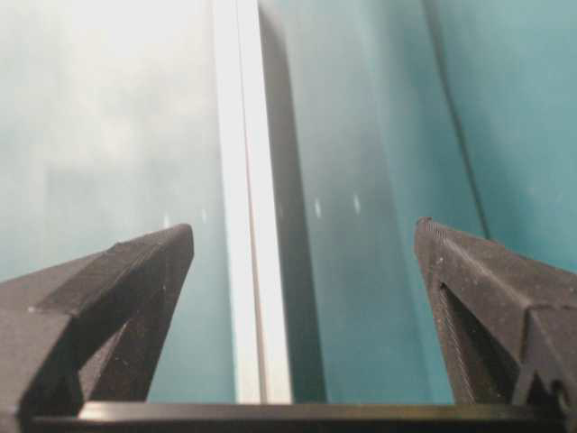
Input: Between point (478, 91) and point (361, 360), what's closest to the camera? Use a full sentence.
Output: Of the two, point (478, 91) and point (361, 360), the one nearest the camera is point (361, 360).
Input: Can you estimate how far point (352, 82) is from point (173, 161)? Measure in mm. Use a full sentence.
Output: In the real scene, point (173, 161) and point (352, 82) are separated by 167 mm, point to point.
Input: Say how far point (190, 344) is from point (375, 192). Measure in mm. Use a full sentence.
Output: The straight-line distance between point (190, 344) and point (375, 192) is 179 mm.
